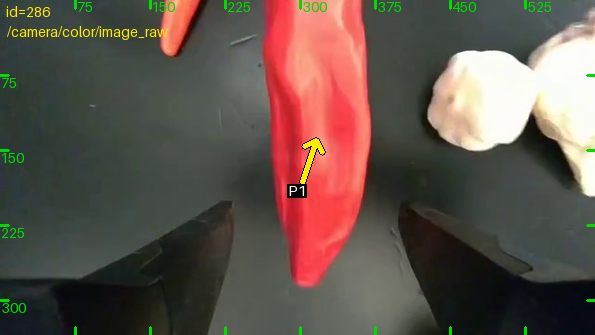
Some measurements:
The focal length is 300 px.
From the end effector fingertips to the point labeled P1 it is 28 millimetres.
